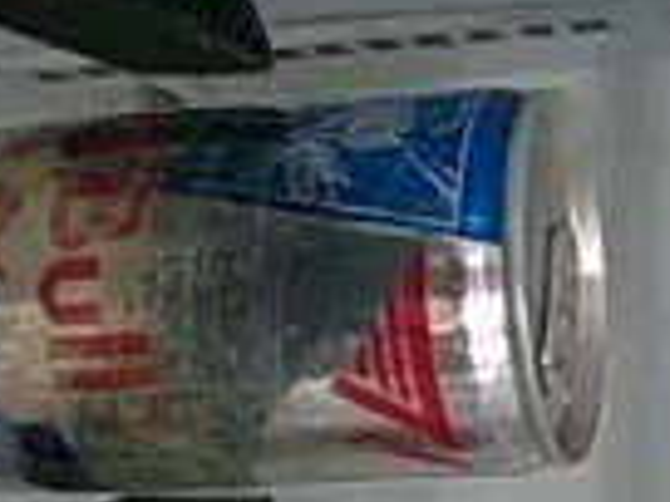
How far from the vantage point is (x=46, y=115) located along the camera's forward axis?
0.278 m

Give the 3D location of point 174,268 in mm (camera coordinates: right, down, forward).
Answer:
(-18, 2, 139)

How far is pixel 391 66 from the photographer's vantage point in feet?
1.007

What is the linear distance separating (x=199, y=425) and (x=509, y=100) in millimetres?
56

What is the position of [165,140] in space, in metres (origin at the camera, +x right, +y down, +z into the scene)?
(-0.021, -0.014, 0.149)

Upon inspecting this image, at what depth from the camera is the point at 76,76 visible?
0.917 ft

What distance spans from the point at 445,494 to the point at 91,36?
18.4cm

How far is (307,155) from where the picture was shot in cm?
13.9

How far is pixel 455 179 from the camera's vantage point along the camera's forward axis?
0.129 meters

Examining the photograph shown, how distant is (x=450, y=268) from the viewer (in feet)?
0.412

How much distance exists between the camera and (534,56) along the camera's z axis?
0.961 feet

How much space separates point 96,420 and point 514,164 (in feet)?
0.203

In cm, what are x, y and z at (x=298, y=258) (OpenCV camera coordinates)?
(-0.4, 0.1, 13.3)

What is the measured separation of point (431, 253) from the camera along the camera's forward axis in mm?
127

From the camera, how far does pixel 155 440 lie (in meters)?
0.145

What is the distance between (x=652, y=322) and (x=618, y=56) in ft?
0.242
